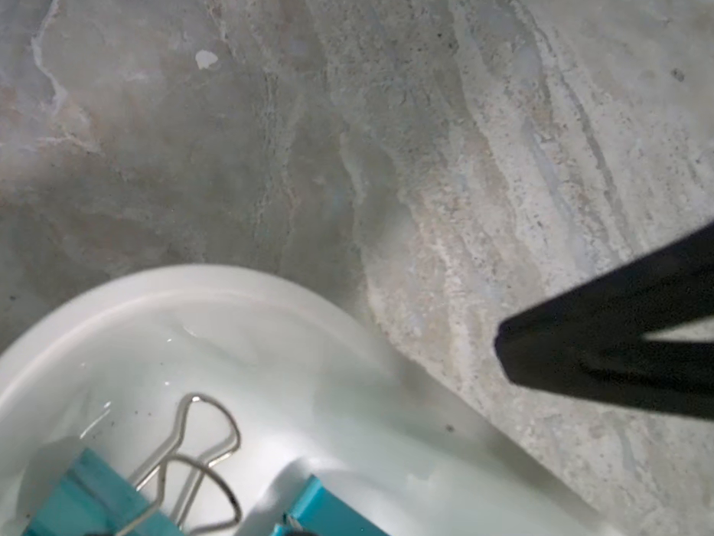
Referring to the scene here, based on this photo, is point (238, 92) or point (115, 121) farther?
point (238, 92)

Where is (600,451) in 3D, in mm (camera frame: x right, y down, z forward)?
(78, 59, 209)

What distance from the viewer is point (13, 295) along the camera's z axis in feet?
0.42

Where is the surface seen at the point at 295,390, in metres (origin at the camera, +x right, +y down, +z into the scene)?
(-0.017, 0.030, 0.134)

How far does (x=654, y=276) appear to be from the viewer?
9.9 cm

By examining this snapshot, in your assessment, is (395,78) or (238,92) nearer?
(238,92)

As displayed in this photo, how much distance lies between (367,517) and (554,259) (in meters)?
0.12

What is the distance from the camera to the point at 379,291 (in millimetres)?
186

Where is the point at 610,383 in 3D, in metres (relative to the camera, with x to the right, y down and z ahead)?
(0.044, 0.020, 0.114)

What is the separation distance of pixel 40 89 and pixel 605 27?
0.25 metres

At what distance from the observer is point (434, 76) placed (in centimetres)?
22.5

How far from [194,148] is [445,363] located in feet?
0.35

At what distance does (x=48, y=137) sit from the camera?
145mm

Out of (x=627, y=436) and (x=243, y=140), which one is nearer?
(x=243, y=140)

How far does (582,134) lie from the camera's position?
251mm

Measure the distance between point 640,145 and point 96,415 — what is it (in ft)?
0.81

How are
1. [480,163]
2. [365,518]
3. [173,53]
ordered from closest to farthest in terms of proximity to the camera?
[365,518] < [173,53] < [480,163]

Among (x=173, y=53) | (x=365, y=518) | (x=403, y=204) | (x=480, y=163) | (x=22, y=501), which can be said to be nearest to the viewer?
(x=22, y=501)

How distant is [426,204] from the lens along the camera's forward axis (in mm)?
204

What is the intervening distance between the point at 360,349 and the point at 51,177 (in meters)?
0.11

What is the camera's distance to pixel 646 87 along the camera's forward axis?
0.28 metres

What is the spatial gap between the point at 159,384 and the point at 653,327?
10.8 cm

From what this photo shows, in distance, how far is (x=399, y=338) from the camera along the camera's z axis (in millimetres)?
184
